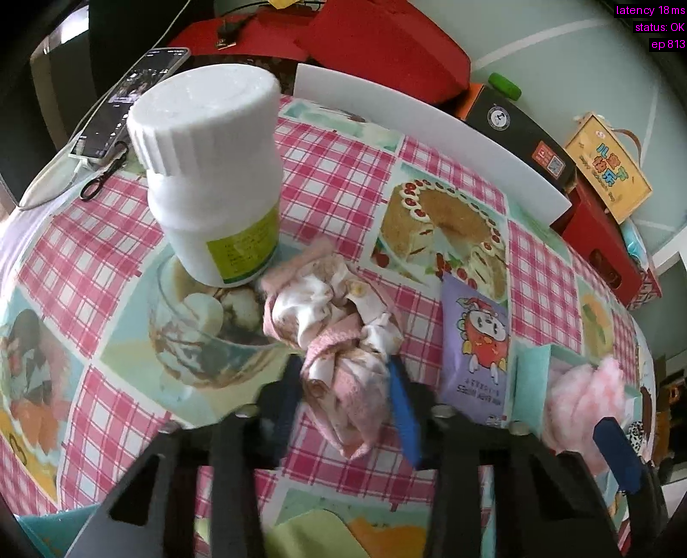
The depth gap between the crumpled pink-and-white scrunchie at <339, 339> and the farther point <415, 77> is 4 in.
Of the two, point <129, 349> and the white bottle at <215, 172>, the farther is point <129, 349>.
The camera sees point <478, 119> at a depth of 9 in.
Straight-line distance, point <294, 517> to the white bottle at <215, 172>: 6 in.
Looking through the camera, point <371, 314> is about 5 in away.
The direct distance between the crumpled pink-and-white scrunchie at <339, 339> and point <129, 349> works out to 4 in.
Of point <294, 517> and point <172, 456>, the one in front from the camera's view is point <172, 456>.
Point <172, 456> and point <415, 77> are 14 in apart.
